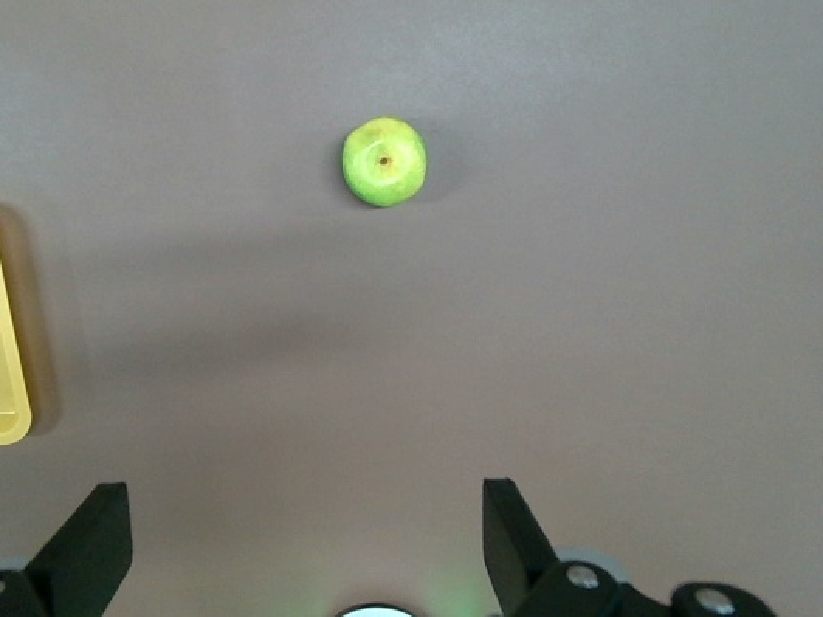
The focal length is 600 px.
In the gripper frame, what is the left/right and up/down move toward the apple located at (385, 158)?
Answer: The gripper should go 4.9 cm to the right and 11.8 cm up.
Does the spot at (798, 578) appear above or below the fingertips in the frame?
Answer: In the frame, the spot at (798, 578) is below the fingertips.
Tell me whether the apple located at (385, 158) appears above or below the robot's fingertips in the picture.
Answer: The apple located at (385, 158) appears above the robot's fingertips in the picture.
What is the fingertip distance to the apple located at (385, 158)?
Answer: It's 40.2 cm.
